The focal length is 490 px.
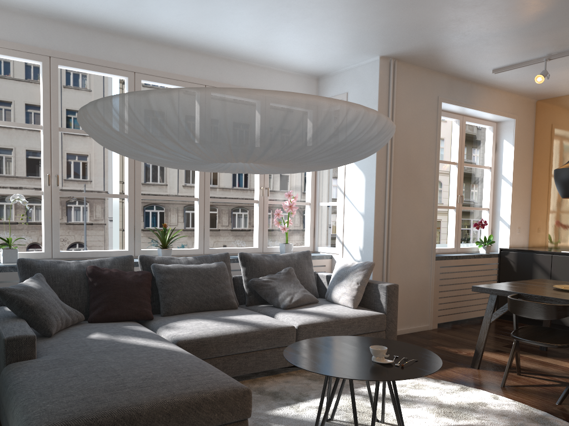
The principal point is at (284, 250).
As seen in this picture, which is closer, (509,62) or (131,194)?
(131,194)

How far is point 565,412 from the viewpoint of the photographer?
315 centimetres

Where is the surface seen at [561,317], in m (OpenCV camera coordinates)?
(1.84, 0.45, 3.26)

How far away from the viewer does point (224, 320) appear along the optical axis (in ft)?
11.9

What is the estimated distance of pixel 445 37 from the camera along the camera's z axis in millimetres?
4243

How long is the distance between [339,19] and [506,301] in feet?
13.0

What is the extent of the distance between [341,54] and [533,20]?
1661 mm

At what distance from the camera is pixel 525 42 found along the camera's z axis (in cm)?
432

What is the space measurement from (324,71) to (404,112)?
99 centimetres

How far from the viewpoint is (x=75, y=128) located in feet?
176

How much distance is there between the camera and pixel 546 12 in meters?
3.69

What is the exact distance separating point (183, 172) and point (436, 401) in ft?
172

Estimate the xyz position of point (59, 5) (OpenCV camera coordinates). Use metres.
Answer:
(-1.71, -1.86, 3.74)

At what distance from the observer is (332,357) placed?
2610mm

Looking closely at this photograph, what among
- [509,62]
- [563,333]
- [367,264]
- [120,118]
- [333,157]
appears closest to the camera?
[120,118]

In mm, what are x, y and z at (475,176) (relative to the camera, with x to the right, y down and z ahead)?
(19444, -7472, 50058)

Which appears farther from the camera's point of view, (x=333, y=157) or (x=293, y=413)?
(x=293, y=413)

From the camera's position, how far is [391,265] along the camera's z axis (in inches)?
198

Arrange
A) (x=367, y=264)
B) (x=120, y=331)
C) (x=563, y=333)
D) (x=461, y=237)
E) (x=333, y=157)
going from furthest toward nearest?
(x=461, y=237) → (x=367, y=264) → (x=563, y=333) → (x=120, y=331) → (x=333, y=157)

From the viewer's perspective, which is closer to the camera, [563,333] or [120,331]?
[120,331]

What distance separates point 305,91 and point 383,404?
147 inches

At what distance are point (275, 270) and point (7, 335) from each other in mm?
2382

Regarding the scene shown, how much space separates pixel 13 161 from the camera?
52573mm
